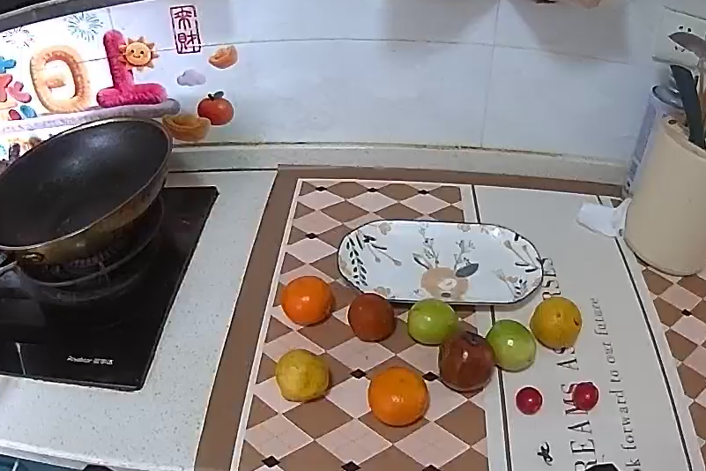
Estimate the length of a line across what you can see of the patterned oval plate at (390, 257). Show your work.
True span ≈ 28.0 cm
Opposite edges: (338, 256), (540, 267)
Apparent span = √((540 − 338)² + (267 − 256)²) = 202 px
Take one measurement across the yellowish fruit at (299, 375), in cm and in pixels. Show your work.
True span ≈ 5.9 cm
Opposite edges: (275, 375), (329, 375)
Apparent span = 329 − 275 = 54 px
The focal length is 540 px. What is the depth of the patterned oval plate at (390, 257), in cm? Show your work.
Distance from the camera = focal length × true span / apparent span = 540 × 28.0 / 202 = 74.9 cm
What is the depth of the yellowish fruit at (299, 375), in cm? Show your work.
Distance from the camera = focal length × true span / apparent span = 540 × 5.9 / 54 = 59.0 cm
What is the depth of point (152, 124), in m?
0.740
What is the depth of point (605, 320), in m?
0.671
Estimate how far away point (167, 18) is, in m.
0.721
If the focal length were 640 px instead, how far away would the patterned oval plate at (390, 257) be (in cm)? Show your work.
Distance from the camera = focal length × true span / apparent span = 640 × 28.0 / 202 = 88.7 cm
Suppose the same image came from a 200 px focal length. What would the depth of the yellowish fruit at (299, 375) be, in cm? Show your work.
Distance from the camera = focal length × true span / apparent span = 200 × 5.9 / 54 = 21.9 cm
